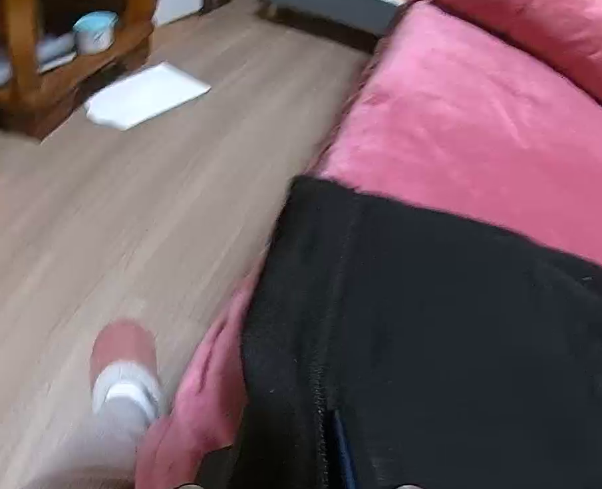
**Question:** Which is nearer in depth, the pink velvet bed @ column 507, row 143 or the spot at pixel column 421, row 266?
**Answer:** The nearer one is the spot at pixel column 421, row 266.

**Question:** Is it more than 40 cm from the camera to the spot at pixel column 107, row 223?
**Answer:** Yes.

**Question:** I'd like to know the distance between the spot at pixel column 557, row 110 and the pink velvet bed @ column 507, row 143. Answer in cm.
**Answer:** approx 19.2 cm

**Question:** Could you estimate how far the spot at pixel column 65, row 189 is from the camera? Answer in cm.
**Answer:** Somewhere near 77.8 cm.

